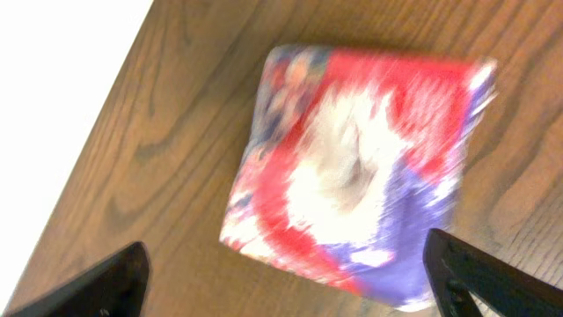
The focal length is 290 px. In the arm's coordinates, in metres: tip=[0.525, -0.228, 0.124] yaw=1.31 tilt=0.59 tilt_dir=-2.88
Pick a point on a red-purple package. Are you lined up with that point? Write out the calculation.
Red-purple package: at (345, 190)
Where the gripper would land: (318, 228)
Gap right in the picture ≈ 0.015 m
Gap up in the picture ≈ 0.022 m
Picture right, in the arm's axes = (cos(yaw), sin(yaw)) = (cos(1.31), sin(1.31)) = (0.258, 0.966)
Picture up, in the arm's axes = (-sin(yaw), cos(yaw)) = (-0.966, 0.258)
Move = gap right × picture right + gap up × picture up = 0.015 × (0.258, 0.966) + 0.022 × (-0.966, 0.258) = (-0.017, 0.020) m
New position = tip + move = (0.525, -0.228) + (-0.017, 0.020) = (0.508, -0.208) m
Length of the move = √((-0.017)² + 0.020²) = 0.026 m
Lined up (within 0.02 m)? 0.026 ≥ 0.02, so no
